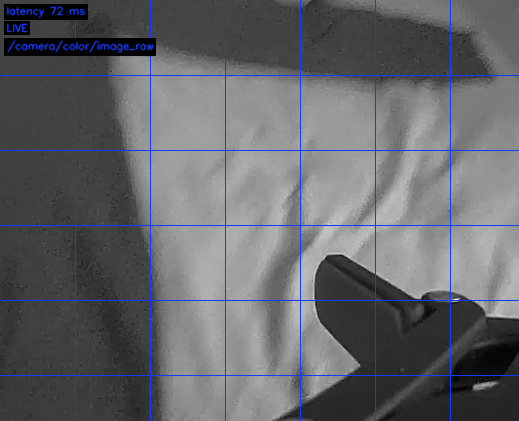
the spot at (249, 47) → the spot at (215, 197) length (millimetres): 186
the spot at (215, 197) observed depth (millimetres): 458
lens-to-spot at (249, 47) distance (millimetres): 568
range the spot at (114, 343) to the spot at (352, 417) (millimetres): 322
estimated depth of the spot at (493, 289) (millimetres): 471
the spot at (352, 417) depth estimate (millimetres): 69
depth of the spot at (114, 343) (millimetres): 368
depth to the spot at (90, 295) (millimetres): 382
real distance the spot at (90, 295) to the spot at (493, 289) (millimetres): 319
